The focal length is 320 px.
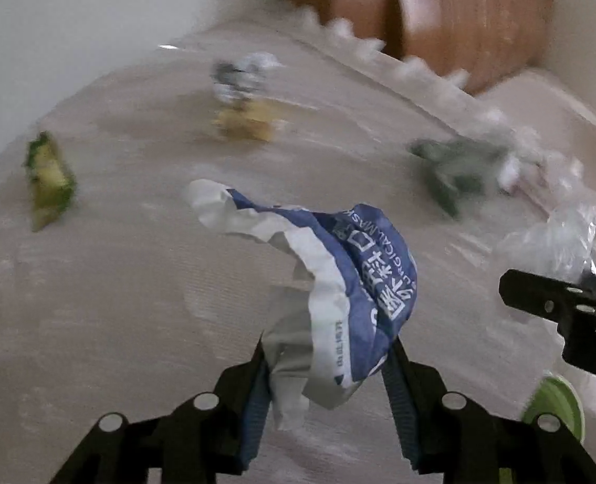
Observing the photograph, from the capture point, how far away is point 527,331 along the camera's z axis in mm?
189

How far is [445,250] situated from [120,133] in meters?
0.33

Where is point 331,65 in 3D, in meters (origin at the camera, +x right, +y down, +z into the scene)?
(0.036, -0.217, 0.353)

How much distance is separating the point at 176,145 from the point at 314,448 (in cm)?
27.0

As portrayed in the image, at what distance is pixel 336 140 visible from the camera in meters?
0.28

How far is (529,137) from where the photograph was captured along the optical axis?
0.27 meters

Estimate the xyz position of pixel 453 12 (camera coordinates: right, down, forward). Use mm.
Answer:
(319, -510, 512)

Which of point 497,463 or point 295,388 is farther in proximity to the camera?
point 295,388

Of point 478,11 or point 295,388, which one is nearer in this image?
point 295,388

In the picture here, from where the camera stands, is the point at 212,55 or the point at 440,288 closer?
the point at 440,288

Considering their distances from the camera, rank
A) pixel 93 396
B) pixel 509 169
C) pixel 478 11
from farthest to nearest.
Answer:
pixel 478 11 → pixel 509 169 → pixel 93 396

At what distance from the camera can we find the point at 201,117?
0.30 m

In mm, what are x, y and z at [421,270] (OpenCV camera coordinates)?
(86, 19, 215)

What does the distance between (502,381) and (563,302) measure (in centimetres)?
11.3

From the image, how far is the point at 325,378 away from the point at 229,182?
0.20 m

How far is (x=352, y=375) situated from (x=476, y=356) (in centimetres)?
14.6

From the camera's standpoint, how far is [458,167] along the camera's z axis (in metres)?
0.22

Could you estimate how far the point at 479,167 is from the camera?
0.22 meters

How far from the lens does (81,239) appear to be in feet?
0.75

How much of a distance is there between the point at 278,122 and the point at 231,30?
0.28 metres

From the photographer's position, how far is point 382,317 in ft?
0.33

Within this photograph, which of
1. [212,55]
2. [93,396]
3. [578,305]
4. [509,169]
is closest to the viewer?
[578,305]

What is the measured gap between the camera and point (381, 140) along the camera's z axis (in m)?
0.28
